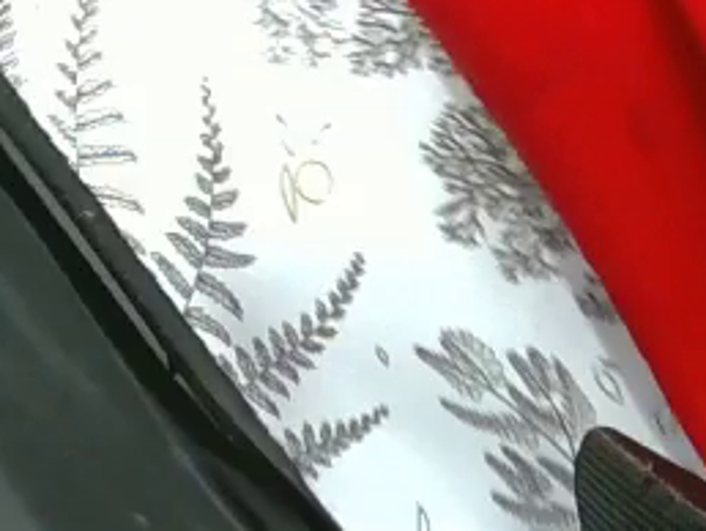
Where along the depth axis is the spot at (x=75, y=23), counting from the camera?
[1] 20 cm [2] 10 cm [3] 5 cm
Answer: 1
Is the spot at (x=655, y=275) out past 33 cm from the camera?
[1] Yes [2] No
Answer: 2
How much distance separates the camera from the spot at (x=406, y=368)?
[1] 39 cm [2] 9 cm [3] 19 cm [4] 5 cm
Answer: 3
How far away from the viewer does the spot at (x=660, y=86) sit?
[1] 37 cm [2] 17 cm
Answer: 2
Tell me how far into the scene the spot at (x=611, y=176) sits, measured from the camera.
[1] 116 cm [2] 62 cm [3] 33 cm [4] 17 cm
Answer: 4
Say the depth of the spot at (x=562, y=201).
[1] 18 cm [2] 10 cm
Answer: 1
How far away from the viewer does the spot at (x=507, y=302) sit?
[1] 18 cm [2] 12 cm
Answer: 1
